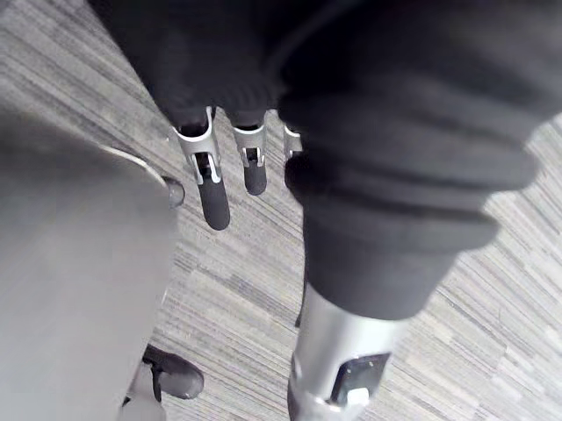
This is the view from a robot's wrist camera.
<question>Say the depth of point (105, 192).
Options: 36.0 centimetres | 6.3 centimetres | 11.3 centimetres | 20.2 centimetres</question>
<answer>11.3 centimetres</answer>
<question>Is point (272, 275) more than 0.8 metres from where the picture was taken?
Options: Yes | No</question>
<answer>No</answer>
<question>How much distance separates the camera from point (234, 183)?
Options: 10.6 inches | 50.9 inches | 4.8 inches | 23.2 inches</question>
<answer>23.2 inches</answer>
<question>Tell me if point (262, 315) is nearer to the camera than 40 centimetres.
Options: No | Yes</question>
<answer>No</answer>
